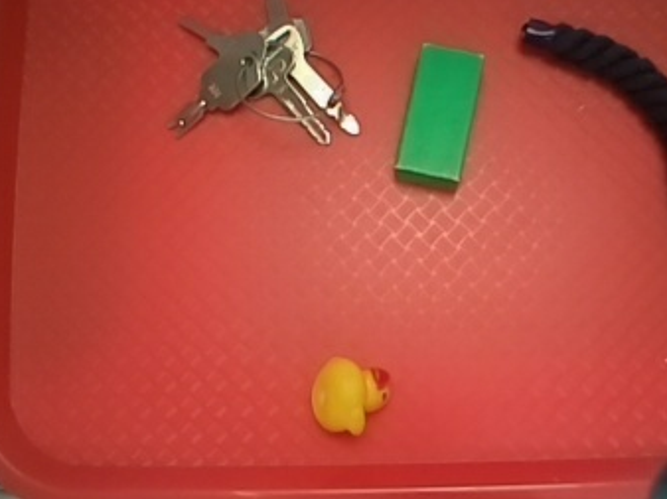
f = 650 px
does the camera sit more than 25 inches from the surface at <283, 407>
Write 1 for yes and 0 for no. 0
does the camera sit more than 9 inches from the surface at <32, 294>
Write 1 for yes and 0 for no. 1
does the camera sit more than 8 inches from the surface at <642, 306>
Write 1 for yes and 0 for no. 1
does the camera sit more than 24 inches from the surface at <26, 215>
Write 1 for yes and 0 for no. 0
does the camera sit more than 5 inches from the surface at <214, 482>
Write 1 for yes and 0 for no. 1
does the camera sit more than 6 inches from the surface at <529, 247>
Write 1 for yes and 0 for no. 1
